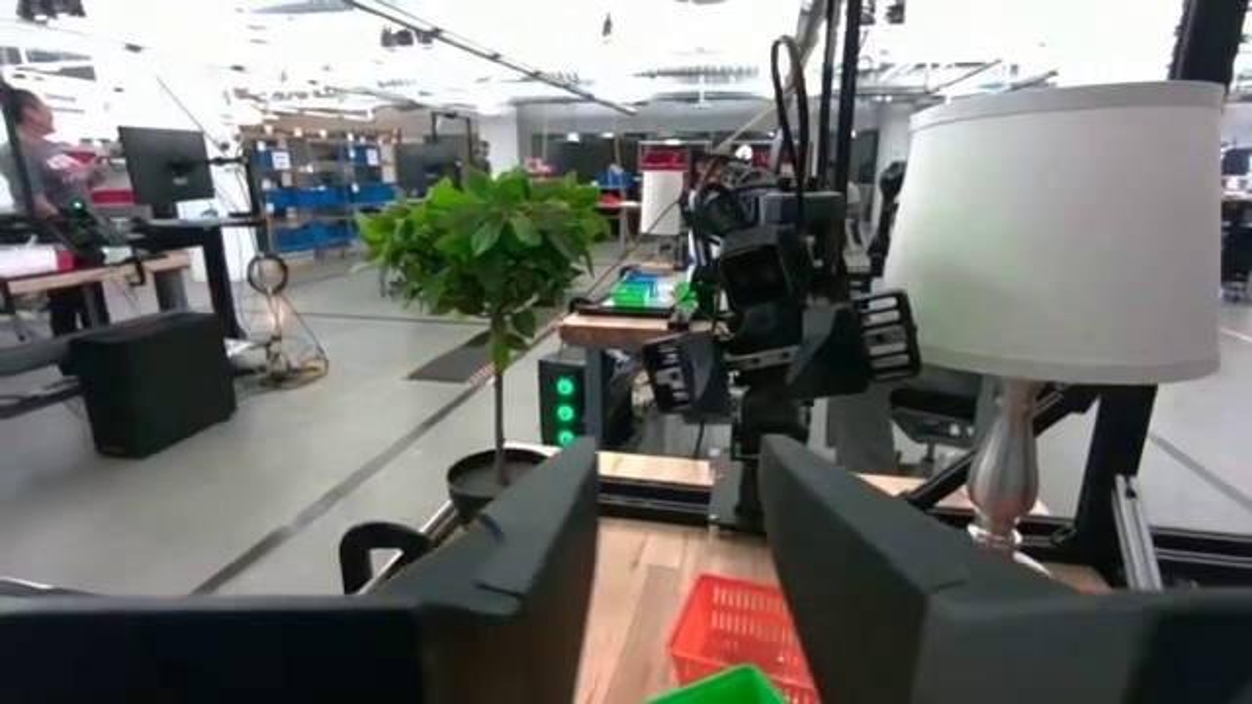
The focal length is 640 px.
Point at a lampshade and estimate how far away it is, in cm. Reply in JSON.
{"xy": [1059, 233], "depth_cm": 44.6}
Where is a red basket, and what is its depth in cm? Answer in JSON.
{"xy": [732, 626], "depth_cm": 58.5}
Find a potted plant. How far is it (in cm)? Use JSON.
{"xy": [480, 247], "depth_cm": 56.4}
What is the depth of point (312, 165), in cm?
560.1
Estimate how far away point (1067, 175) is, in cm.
43.9
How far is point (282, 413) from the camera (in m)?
3.506
